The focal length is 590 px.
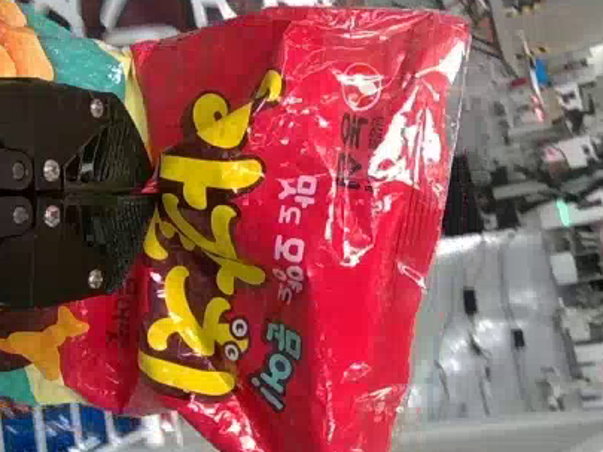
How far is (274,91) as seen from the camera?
133 mm

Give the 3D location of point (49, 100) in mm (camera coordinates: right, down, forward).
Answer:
(-52, -27, 126)

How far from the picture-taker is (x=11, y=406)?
385 millimetres

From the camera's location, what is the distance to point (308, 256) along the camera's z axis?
0.432ft

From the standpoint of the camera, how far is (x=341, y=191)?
133mm

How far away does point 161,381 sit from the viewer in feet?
0.516

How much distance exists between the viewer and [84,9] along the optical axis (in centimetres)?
31.2

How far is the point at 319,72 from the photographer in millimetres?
132

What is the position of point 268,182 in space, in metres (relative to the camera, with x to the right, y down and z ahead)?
(-0.007, -0.010, 0.134)

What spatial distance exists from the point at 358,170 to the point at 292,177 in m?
0.015

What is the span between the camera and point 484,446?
29.6cm

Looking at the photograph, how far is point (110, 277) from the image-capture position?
0.480ft

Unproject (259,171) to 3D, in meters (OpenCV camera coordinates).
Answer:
(-0.009, -0.012, 0.134)
